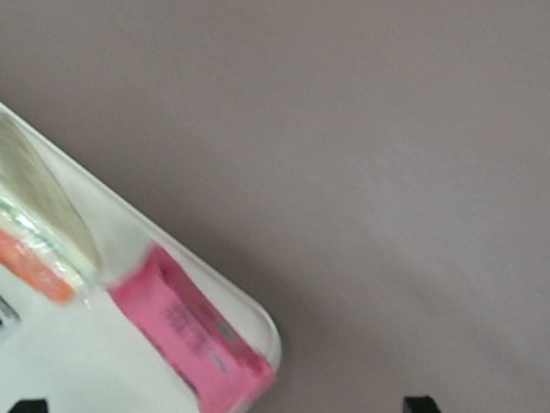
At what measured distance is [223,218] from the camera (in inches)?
17.27

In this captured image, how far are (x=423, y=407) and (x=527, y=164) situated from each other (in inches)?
13.22

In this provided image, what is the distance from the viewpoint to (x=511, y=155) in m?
0.424

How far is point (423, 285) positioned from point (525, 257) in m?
0.074

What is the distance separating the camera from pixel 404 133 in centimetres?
43.0

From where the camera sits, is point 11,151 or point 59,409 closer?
point 11,151

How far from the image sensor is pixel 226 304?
1.410ft

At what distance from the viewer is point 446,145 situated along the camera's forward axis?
1.403 feet

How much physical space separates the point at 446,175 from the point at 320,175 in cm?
8.9

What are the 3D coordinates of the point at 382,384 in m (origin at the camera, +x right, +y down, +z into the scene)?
(0.076, 0.126, 0.427)

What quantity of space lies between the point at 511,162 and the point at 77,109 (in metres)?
0.320

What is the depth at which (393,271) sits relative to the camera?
16.87 inches

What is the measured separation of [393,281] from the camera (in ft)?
1.405

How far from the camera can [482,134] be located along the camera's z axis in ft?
1.397

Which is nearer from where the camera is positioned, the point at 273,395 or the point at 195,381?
the point at 195,381

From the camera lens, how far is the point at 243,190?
17.24 inches

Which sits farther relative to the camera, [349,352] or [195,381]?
[349,352]

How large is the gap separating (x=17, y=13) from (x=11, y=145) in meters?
0.112

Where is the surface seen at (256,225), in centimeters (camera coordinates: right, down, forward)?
(-1.4, 1.3, 43.7)

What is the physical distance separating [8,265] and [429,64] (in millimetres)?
325

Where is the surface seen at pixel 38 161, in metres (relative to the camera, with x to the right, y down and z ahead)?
(-0.175, -0.033, 0.441)
